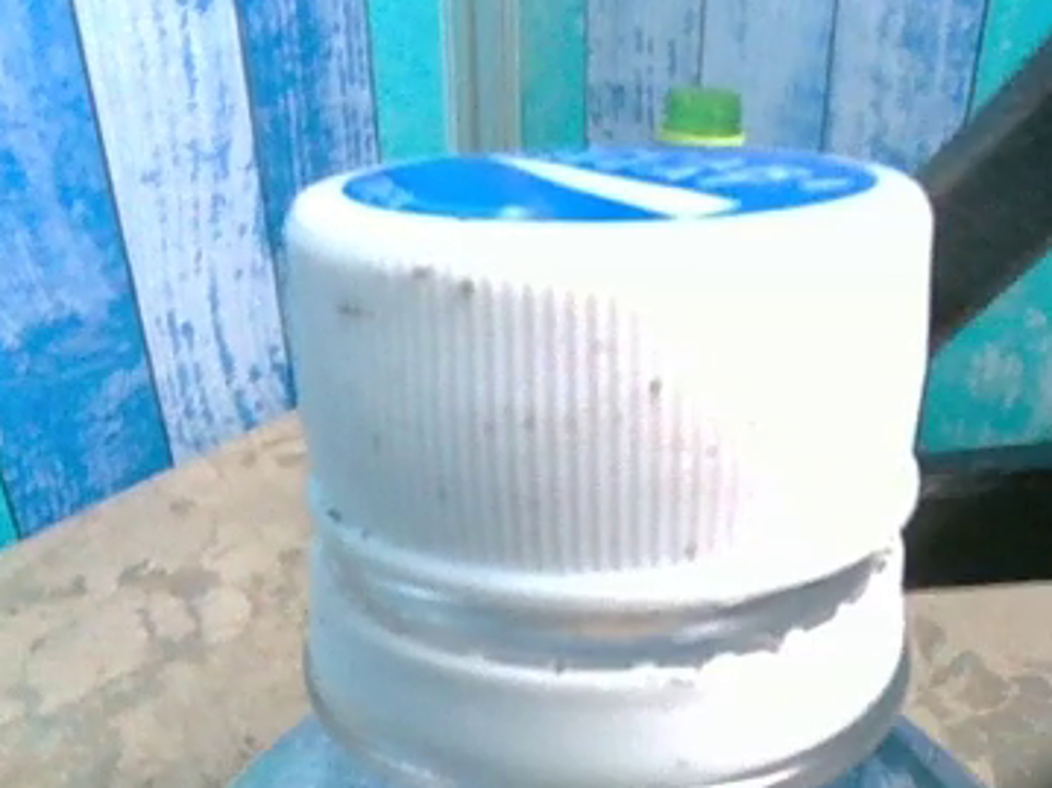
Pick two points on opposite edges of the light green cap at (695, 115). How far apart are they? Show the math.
Actual span ≈ 2.6 cm
Edge pixels: (663, 115), (739, 115)
Apparent span = 739 - 663 = 76 px
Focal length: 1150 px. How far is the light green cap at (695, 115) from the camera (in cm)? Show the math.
Distance = focal length × actual span / apparent span = 1150 × 2.6 / 76 = 39.3 cm
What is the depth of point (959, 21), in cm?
58.3
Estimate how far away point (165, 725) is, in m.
0.436
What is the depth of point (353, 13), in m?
0.657
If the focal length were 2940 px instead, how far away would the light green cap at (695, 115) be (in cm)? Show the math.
Distance = focal length × actual span / apparent span = 2940 × 2.6 / 76 = 100.6 cm
